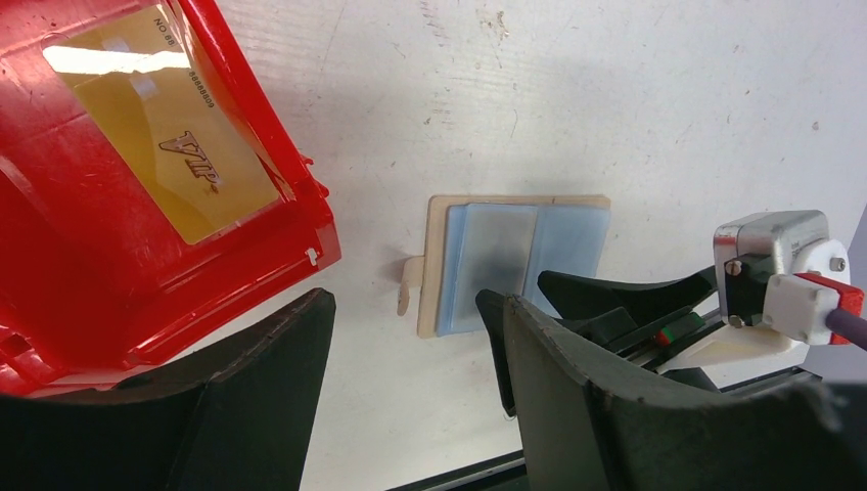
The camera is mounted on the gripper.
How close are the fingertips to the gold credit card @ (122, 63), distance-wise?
17.4cm from the fingertips.

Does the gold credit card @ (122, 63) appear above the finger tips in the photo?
Yes.

